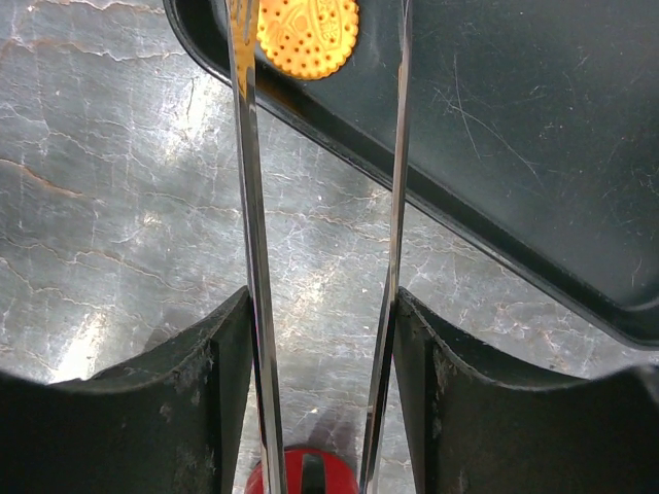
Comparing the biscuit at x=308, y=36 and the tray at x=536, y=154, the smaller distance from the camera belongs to the biscuit.
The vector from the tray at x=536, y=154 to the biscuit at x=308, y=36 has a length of 13.5 cm.
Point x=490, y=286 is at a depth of 24.6 cm.
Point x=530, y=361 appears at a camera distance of 26.6 cm.
